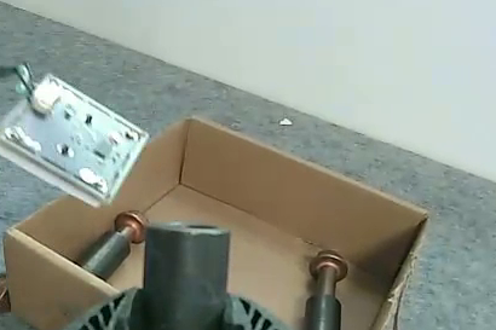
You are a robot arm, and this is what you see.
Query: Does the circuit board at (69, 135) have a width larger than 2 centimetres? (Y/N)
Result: Y
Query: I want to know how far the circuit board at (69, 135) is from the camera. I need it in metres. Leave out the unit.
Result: 0.171
